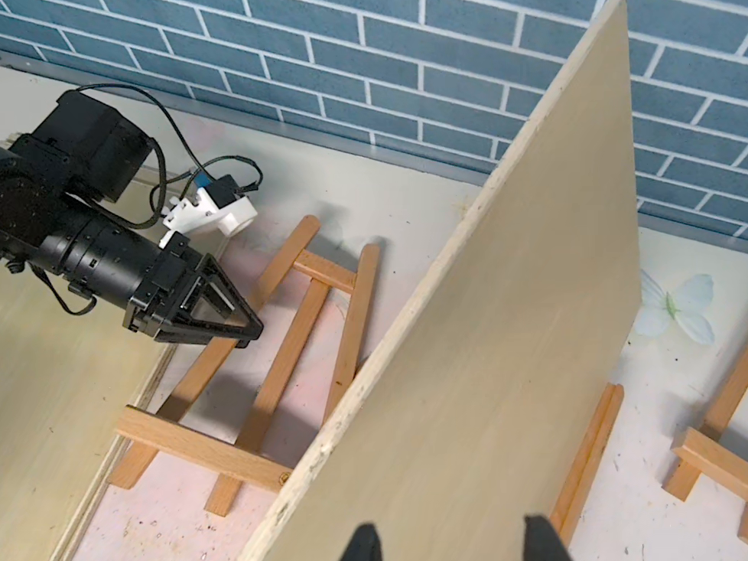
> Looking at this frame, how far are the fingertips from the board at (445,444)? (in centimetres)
14.7 centimetres
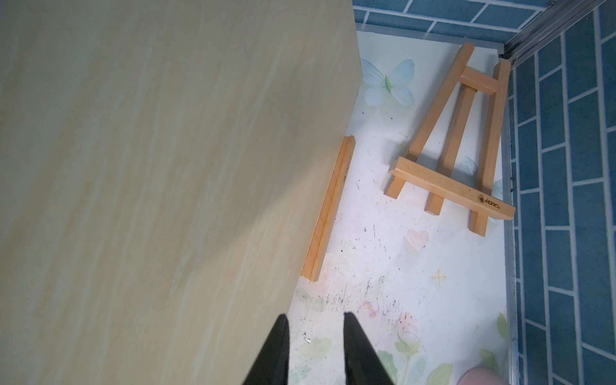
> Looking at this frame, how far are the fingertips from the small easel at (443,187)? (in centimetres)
31.2 centimetres
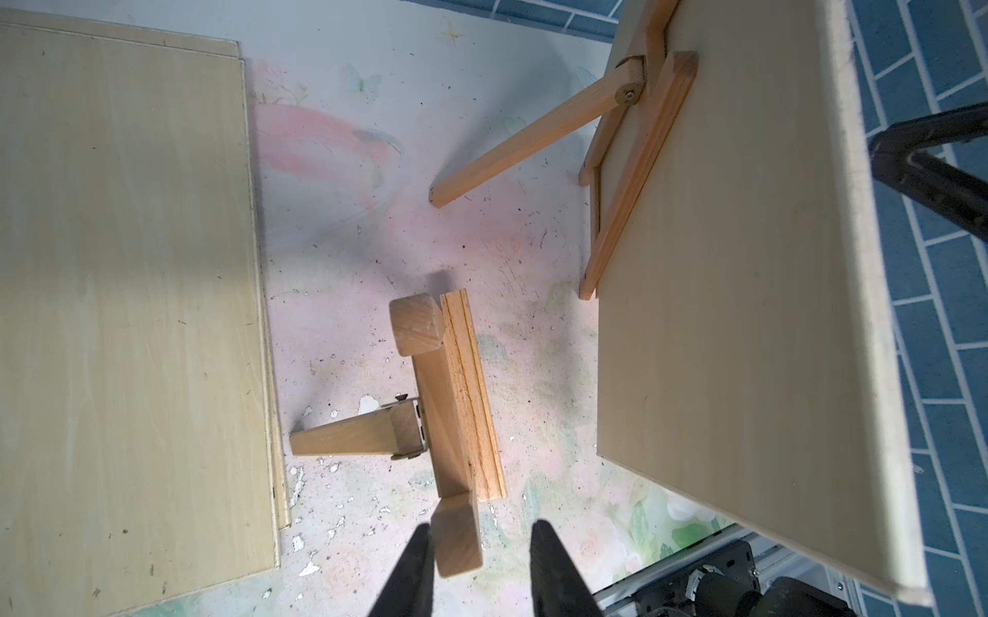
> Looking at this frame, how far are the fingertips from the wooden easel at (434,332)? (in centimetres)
5.6 centimetres
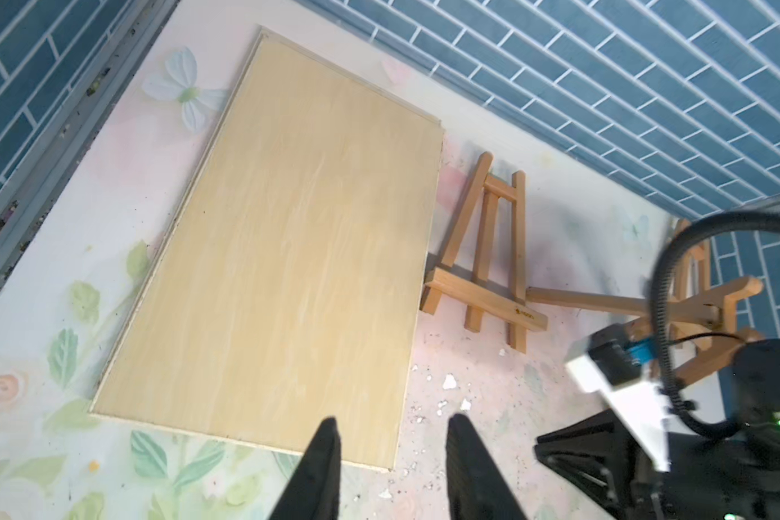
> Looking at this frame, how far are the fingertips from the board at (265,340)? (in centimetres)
35.9 centimetres
